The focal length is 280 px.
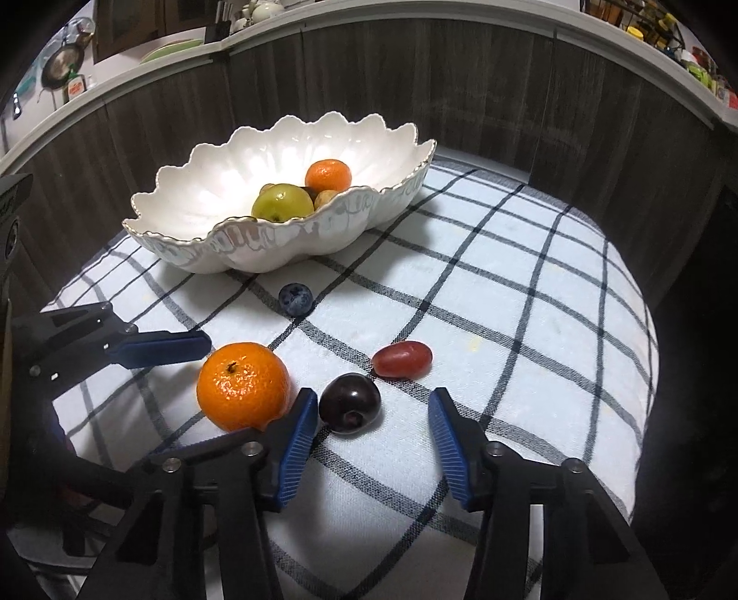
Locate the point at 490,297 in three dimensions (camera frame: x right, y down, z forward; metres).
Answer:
(0.078, -0.013, 0.178)

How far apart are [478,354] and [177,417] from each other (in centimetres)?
17.4

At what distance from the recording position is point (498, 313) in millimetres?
169

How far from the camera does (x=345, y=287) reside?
0.189m

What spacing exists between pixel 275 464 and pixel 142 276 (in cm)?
25.0

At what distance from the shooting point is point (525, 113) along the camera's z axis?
1.223ft

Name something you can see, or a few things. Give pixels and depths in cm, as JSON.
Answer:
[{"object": "blueberry", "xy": [295, 299], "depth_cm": 16.7}, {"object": "red grape", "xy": [402, 359], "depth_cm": 13.7}, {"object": "dark cherry", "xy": [351, 403], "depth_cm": 11.4}]

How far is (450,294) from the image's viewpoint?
0.181 m

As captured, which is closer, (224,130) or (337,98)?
(337,98)

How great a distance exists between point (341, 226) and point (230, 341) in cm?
9.6

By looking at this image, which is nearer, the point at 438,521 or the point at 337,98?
the point at 438,521

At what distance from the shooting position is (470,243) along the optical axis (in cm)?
21.9

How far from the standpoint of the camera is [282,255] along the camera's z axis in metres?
0.159

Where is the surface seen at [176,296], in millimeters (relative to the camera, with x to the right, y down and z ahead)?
(-157, -17, 188)

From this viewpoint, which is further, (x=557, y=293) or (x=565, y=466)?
(x=557, y=293)

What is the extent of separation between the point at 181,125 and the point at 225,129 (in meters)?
0.182

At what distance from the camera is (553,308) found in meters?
0.169

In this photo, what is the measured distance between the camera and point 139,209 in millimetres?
177
